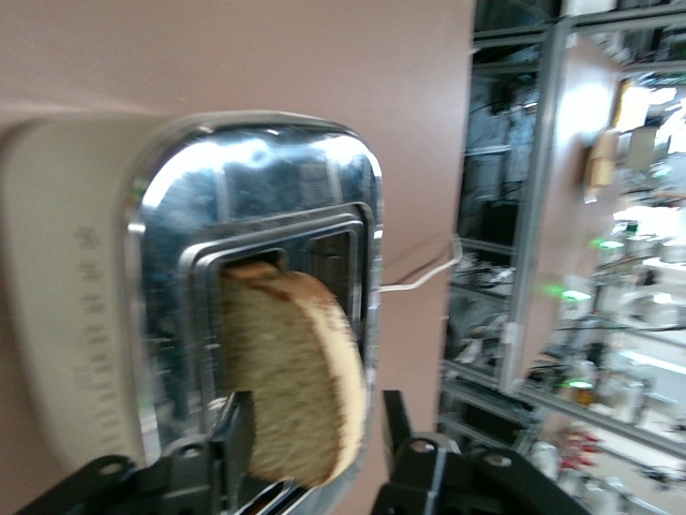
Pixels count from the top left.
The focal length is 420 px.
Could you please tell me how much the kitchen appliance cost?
I can't tell its price from the photo.

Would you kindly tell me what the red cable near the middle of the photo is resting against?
The cable is actually white, and it lies against the pinkish-tan surface.

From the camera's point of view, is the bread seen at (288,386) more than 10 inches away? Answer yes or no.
no

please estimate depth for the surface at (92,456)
From where the picture was taken, the surface at (92,456) is about 7.6 inches away.

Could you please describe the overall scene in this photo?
A toaster with a shiny metal top and pale sides sits on a pinkish-tan surface, with a slice of bread in one of its slots. Black gripper fingers reach in from the bottom edge. To the right, a metal frame stands in front of a blurry, cluttered area with several green lights.

